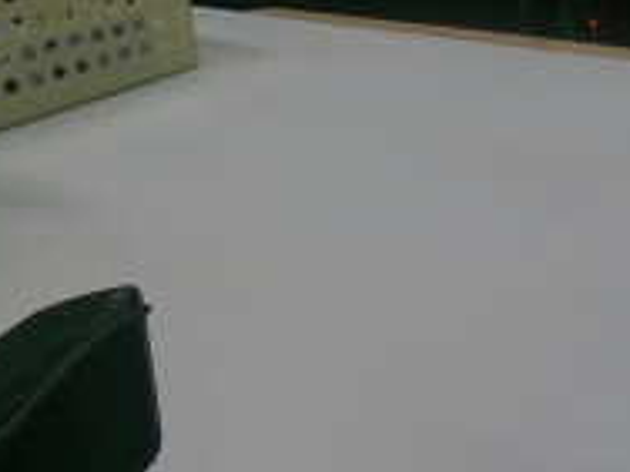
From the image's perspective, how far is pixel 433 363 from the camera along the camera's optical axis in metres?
0.216

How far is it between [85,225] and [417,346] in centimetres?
17.3

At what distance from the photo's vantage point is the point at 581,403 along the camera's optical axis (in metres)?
0.190

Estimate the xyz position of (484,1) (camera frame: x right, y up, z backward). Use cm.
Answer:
(40.1, 55.2, -171.1)

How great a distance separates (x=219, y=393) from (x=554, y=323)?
0.105m

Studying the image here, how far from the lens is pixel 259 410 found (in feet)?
0.686

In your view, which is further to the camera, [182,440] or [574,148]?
[574,148]

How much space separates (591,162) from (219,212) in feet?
0.563

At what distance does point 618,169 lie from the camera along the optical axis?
0.319 m

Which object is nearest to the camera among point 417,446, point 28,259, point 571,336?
point 417,446

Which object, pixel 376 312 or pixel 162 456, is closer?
pixel 162 456

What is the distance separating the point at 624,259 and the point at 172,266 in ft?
0.559

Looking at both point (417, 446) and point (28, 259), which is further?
point (28, 259)

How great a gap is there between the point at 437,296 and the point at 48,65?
321 mm

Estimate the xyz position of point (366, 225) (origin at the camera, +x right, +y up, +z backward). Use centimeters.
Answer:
(2.2, 0.4, -30.1)

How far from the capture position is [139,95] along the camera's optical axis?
49.8cm

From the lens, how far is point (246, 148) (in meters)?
0.395

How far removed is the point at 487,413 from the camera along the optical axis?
193 millimetres

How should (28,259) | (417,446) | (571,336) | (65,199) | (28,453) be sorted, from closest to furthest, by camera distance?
(28,453) → (417,446) → (571,336) → (28,259) → (65,199)

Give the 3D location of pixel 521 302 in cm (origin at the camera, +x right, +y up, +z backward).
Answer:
(6.9, -2.2, -23.6)

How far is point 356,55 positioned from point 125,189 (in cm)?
23.9

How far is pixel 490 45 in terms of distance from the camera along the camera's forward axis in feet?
1.751

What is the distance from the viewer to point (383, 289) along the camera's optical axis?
257 mm
